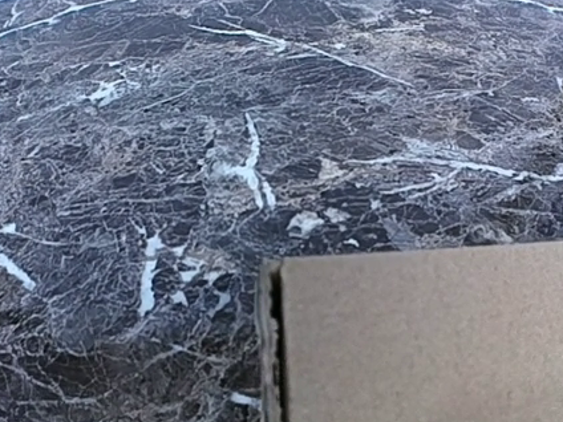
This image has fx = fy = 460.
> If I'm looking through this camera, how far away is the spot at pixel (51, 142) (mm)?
238 mm
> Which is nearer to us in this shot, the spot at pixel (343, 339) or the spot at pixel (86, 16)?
the spot at pixel (343, 339)
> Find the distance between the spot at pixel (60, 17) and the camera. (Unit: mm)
348 mm
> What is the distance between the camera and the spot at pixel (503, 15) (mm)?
364 mm
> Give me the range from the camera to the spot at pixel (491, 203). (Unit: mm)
210 mm
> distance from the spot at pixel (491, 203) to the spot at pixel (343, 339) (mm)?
178 mm
